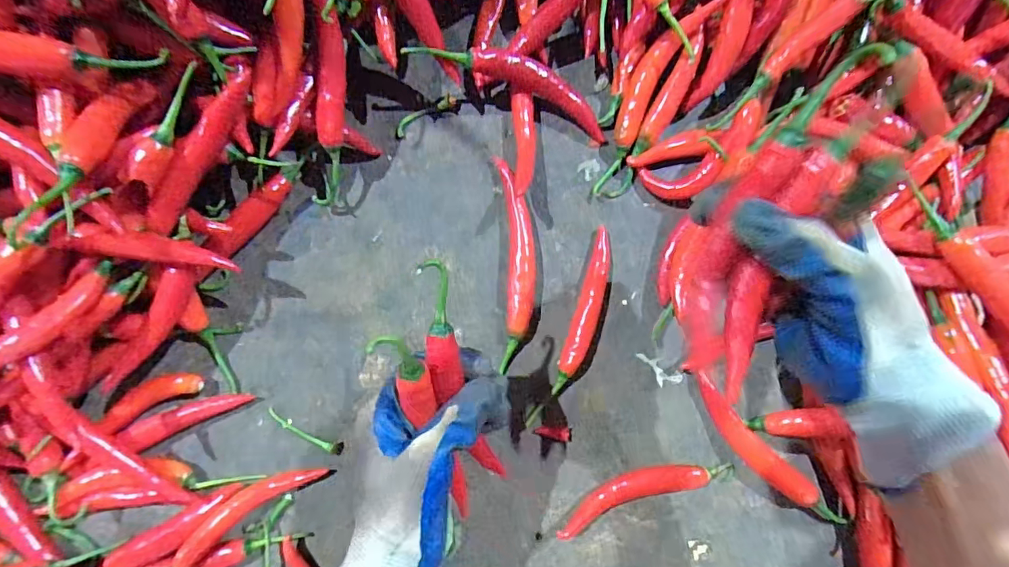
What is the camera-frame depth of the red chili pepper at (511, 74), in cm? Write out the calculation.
Opposite edges: (403, 47), (605, 139)
True span parallel to the image plane ≈ 17.3 cm
Span in pixels = √((605 − 403)² + (139 − 47)²) = 222 px
Focal length ≈ 490 px
Distance = focal length × true span / span in pixels = 490 × 17.3 / 222 = 38.2 cm
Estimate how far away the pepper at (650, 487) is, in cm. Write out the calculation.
Opposite edges: (556, 531), (730, 464)
True span parallel to the image plane ≈ 14.5 cm
Span in pixels = √((730 − 556)² + (531 − 464)²) = 186 px
Distance = focal length × true span / span in pixels = 490 × 14.5 / 186 = 38.2 cm
